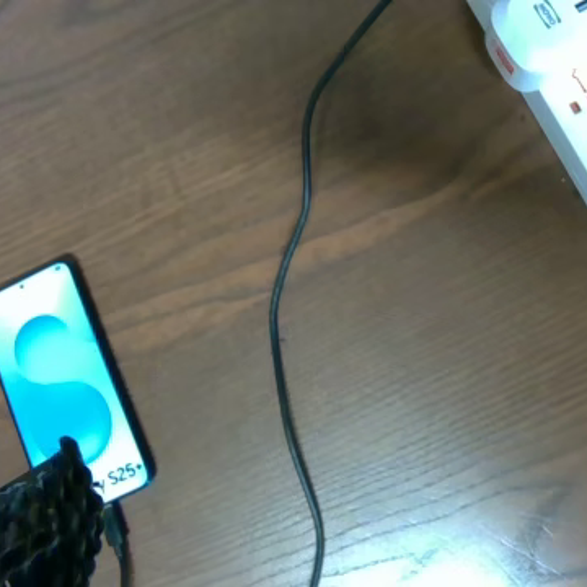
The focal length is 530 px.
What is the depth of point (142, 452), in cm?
33.2
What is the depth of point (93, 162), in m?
0.363
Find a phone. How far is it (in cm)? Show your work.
Location: (59, 375)
Edge pixels: (21, 277), (105, 499)
Apparent size = √((105 - 21)² + (499 - 277)²) = 237 px
Real size ≈ 15.5 cm
Distance from the camera = focal length · real size / apparent size = 530 · 15.5 / 237 = 34.7 cm
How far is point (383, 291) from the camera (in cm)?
33.3
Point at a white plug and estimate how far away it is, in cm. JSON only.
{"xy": [563, 51], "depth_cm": 27.9}
